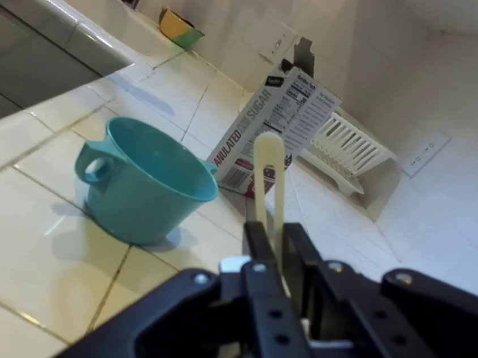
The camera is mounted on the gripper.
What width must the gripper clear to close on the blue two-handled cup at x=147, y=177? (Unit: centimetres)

roughly 8.6cm

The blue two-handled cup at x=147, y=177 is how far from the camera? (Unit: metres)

I'd say 0.265m.

